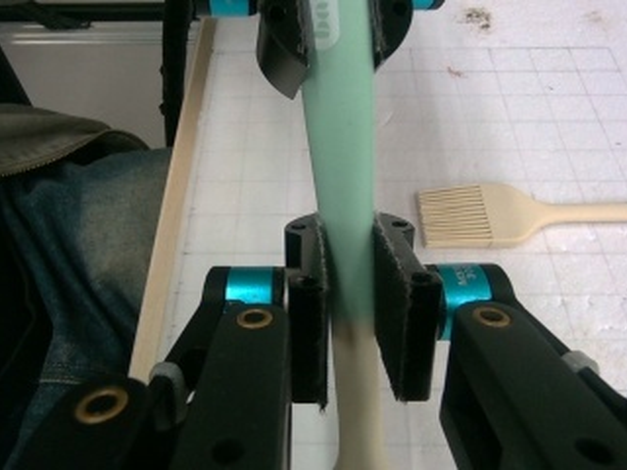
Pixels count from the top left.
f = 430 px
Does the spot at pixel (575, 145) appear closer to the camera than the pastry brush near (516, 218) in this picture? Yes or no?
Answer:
no
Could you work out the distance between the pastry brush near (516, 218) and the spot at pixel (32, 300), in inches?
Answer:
~11.0 inches
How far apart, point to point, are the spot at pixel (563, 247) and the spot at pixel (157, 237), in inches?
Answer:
~7.5 inches
